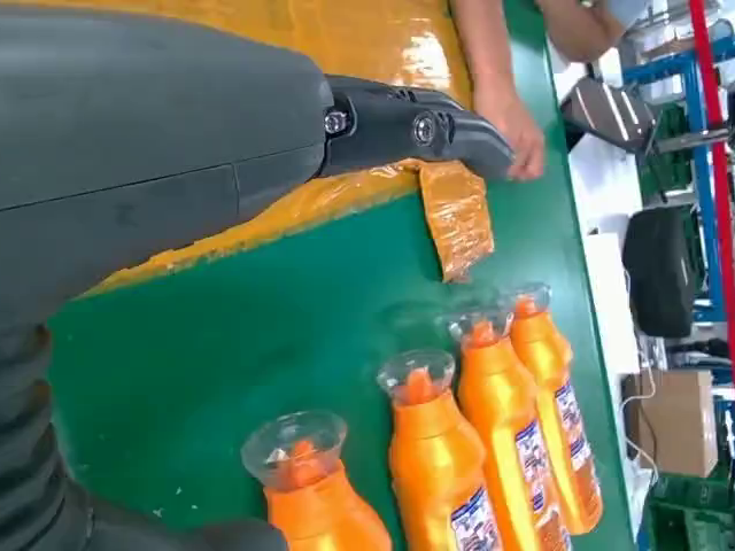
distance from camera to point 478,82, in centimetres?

51.2 centimetres

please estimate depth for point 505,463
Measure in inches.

17.1 inches

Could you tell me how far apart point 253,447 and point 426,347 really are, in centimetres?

19.4 centimetres

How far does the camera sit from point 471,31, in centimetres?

49.9 centimetres

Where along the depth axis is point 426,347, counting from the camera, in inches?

17.2 inches

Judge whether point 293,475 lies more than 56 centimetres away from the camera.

no

